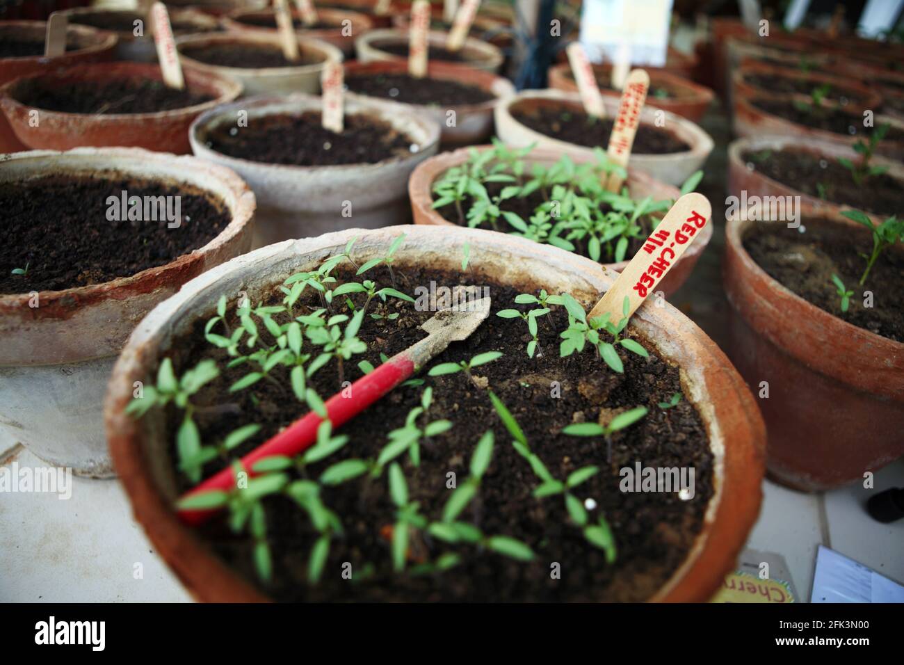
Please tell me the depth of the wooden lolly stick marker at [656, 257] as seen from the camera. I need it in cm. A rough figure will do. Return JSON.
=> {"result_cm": 27}
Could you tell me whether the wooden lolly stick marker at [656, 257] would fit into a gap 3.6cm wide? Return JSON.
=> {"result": true}
